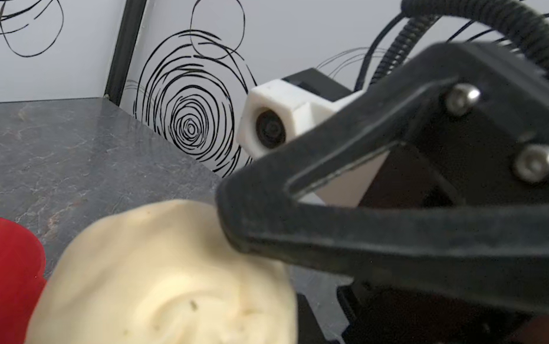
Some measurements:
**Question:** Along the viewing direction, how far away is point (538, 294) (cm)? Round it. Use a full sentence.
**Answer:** The distance from the camera to point (538, 294) is 9 centimeters.

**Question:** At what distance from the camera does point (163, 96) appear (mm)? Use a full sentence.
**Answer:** The camera sees point (163, 96) at a depth of 803 millimeters.

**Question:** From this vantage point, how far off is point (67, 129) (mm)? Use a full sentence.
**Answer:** Point (67, 129) has a depth from the camera of 595 millimeters.

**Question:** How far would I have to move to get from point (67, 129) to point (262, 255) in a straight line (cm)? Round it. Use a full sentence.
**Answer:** Point (262, 255) lies at a distance from point (67, 129) of about 62 centimeters.

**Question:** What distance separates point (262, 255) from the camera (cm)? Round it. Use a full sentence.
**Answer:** Seen from the camera, point (262, 255) lies at a depth of 8 centimeters.

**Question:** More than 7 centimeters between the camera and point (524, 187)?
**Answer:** Yes.

